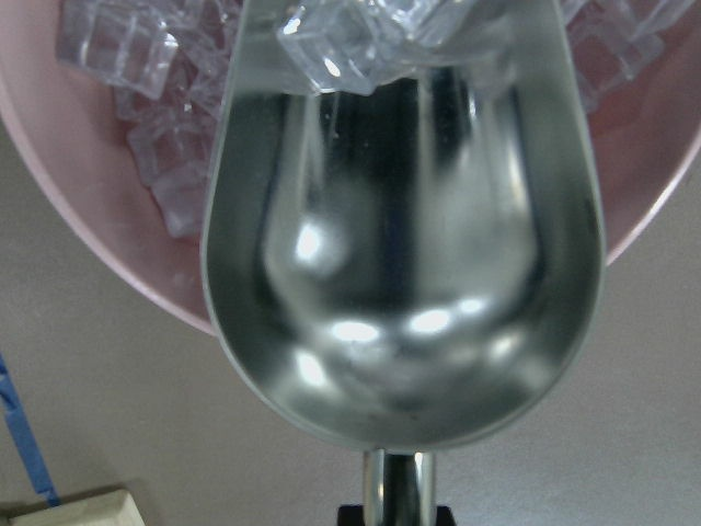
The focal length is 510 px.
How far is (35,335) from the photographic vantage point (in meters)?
0.241

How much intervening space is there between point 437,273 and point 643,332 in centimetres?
20.5

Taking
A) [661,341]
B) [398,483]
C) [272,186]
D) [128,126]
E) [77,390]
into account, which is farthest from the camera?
[661,341]

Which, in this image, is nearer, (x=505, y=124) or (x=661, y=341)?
(x=505, y=124)

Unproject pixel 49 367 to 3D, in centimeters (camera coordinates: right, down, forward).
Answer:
(-14.7, 5.2, 24.6)

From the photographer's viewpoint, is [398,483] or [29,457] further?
[29,457]

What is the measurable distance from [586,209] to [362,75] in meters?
0.071

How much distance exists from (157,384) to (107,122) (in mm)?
143

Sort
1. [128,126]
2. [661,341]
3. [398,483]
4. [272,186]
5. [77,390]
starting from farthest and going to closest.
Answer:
1. [661,341]
2. [77,390]
3. [128,126]
4. [272,186]
5. [398,483]

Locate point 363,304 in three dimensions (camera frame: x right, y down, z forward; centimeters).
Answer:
(0.3, 1.2, 13.6)

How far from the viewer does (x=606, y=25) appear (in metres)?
0.160

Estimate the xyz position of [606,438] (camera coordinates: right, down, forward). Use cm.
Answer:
(15.3, 10.7, 30.3)

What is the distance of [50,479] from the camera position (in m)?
0.266

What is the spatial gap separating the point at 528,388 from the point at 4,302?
0.232 metres

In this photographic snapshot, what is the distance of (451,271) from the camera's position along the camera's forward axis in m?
0.137

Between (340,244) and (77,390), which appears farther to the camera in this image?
(77,390)

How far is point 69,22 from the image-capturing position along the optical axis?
14.5cm

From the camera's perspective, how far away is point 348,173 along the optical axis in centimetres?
14.6

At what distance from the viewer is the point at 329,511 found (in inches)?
11.59

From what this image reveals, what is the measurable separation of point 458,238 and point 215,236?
0.065m

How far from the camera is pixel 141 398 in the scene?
0.845 feet

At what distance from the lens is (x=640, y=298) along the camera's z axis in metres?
0.275

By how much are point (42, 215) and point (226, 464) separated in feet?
0.514
